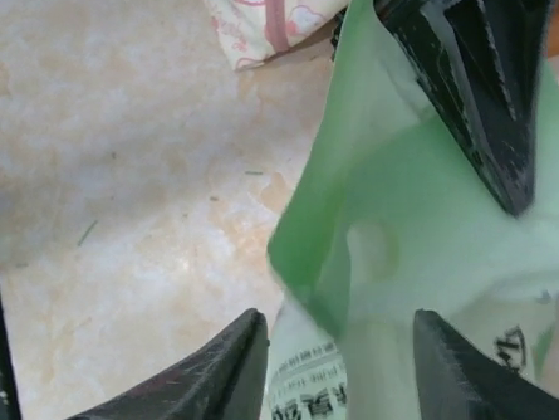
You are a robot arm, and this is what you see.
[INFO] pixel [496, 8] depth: 178 mm
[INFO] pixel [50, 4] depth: 593 mm
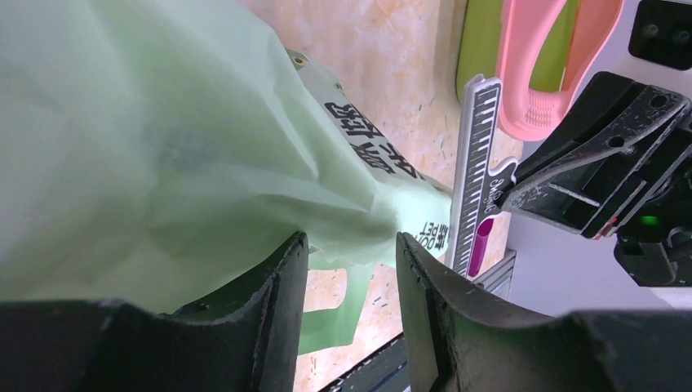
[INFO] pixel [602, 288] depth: 814 mm
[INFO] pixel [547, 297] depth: 903 mm
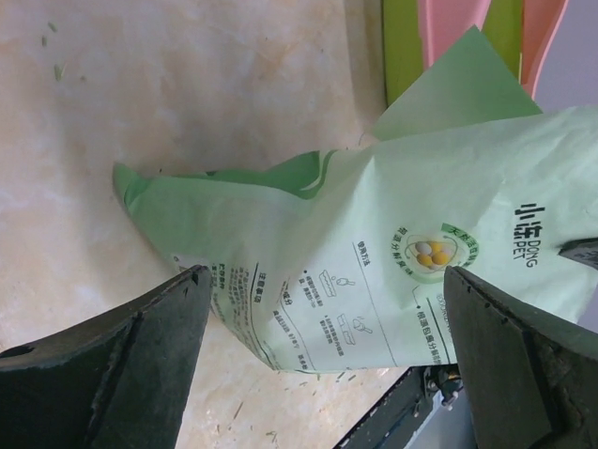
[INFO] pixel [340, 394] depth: 498 mm
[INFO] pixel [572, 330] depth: 85 mm
